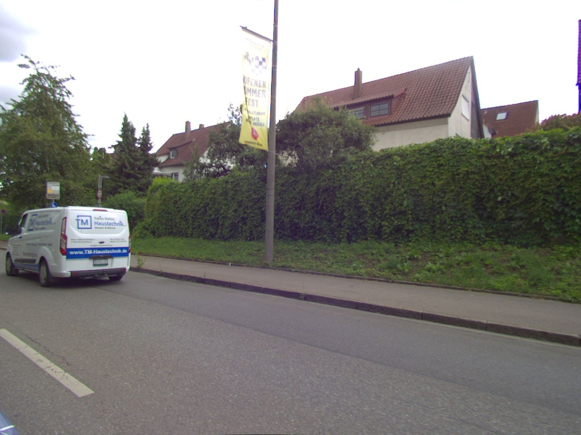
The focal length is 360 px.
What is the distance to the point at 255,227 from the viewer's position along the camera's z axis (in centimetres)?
1513

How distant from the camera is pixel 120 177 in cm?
2789

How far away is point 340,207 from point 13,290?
31.0ft

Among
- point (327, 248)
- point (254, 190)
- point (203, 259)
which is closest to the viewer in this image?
point (327, 248)

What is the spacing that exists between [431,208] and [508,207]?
1.85 metres

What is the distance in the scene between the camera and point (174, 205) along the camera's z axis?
1840 cm

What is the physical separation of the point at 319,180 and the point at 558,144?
22.0ft

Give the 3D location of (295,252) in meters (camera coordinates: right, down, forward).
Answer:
(0.16, 1.17, 12.58)

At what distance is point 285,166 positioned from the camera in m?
14.6

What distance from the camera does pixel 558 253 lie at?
882cm

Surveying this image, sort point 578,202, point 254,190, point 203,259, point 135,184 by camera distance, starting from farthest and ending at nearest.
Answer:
1. point 135,184
2. point 254,190
3. point 203,259
4. point 578,202

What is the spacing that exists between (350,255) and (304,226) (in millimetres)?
2751

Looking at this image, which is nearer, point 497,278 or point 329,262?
point 497,278

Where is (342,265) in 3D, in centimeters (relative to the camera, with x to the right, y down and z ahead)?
(150, 137, 1076)

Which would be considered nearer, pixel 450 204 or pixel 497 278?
pixel 497 278

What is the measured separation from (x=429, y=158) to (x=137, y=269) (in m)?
8.58

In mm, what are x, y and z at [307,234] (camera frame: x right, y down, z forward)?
(597, 623, 13482)

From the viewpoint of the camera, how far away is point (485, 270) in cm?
863

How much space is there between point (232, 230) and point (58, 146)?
20.5m

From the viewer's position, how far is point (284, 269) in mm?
11255

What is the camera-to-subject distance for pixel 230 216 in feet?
51.0

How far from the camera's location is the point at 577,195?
9.03m

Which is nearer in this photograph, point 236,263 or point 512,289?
point 512,289
